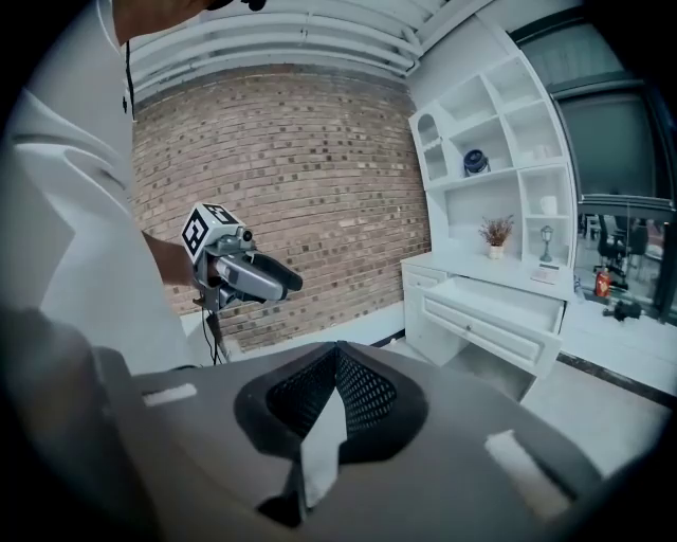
Question: How far is the point at (367, 124) from me, looking through this camera in cm?
Answer: approximately 103.0 cm

Question: what is distance of the point at (407, 249) to the camera
Use cm.
Answer: approximately 131.5 cm

Question: distance from camera to the point at (458, 148) in cm?
Answer: approximately 84.2 cm

Question: Check which of the point at (422, 318) and the point at (390, 341) is farther from the camera.
Answer: the point at (390, 341)

Question: What is the depth value of the point at (207, 200) in cm?
Answer: approximately 78.4 cm

Question: Say the depth of the point at (345, 251). Use cm.
Answer: approximately 113.2 cm

